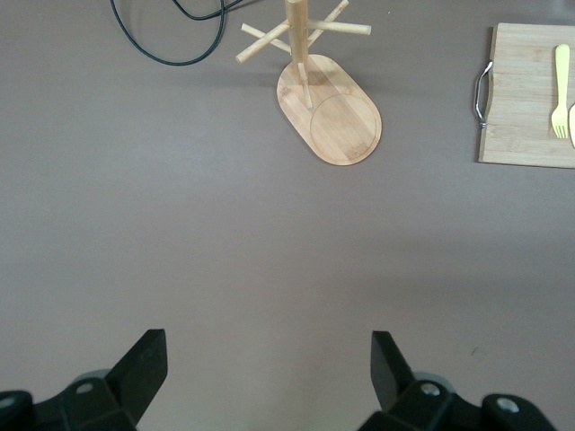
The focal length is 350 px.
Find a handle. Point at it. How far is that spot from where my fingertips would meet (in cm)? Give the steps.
Where the fingertips would meet: pixel (268, 351), depth ≈ 16.4 cm
Handle: pixel (561, 81), depth ≈ 59.9 cm
Ahead = object depth − fingertip depth = 59.9 − 16.4 = 43.5 cm
Right of the fingertips ≈ 48.1 cm
Down from the fingertips ≈ -30.2 cm
Total distance = √(ahead² + right² + down²) = √(43.5² + 48.1² + (-30.2)²) = 71.5 cm
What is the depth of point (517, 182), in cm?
63.6
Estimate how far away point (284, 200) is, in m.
0.66
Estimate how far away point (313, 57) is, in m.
0.63
